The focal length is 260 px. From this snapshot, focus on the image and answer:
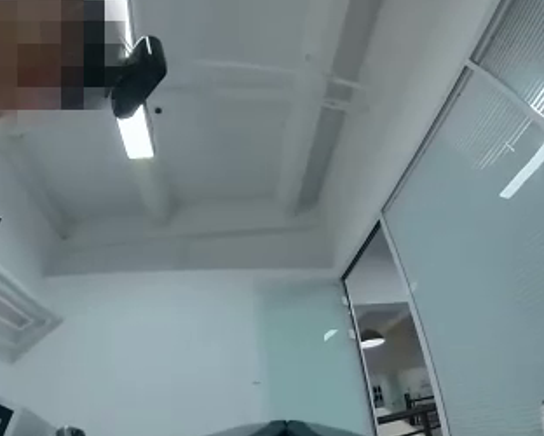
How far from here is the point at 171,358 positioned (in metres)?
1.959

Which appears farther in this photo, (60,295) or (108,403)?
(60,295)

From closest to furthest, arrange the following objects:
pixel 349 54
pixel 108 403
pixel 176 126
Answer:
1. pixel 108 403
2. pixel 349 54
3. pixel 176 126

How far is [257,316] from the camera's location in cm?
227.5

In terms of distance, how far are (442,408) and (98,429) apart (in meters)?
2.569

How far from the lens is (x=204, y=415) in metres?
1.659

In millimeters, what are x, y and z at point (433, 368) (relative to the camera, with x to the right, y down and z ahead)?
(907, 788, 1139)

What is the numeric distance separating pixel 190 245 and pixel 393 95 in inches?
90.93

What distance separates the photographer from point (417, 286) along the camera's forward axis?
55.50 inches

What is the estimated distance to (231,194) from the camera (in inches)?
126.31

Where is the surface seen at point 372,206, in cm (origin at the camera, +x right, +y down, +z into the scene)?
(77.3, -11.0, 201.1)

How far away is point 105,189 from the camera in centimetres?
273.7

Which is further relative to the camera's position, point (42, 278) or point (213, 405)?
point (42, 278)

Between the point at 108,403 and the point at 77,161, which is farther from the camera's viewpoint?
the point at 77,161

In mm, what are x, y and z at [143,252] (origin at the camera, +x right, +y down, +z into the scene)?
(-1381, 314, 2707)

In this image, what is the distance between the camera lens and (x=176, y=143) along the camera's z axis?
8.579 ft

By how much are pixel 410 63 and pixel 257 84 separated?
4.124ft

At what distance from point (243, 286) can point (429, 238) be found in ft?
5.671

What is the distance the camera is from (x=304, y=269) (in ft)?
8.821

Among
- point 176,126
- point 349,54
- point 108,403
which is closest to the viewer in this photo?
point 108,403

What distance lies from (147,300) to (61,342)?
95.9 cm

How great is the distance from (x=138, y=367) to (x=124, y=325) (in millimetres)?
435

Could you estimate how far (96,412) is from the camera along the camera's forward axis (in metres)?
1.588
